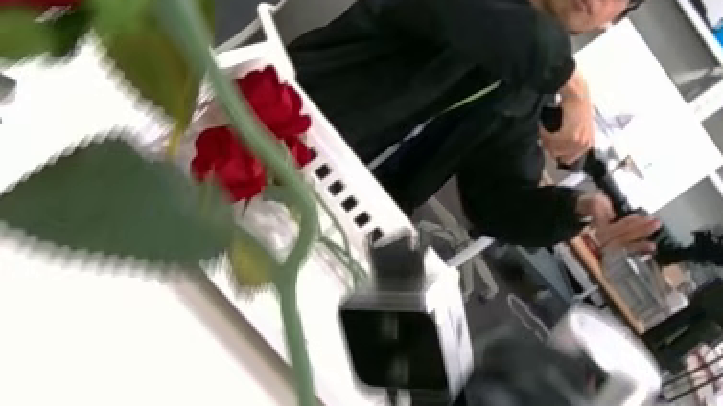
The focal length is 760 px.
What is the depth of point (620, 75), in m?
3.104
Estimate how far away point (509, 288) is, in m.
4.588
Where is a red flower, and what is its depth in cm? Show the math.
Pixel: (221, 154)
Edge pixels: (197, 137), (255, 196)
Size in the image = sqrt((255 - 197)^2 + (196 - 137)^2) = 83 px
Real size ≈ 9.1 cm
Distance = focal length * real size / size in the image = 760 * 9.1 / 83 = 83.3 cm
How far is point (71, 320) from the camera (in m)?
0.539
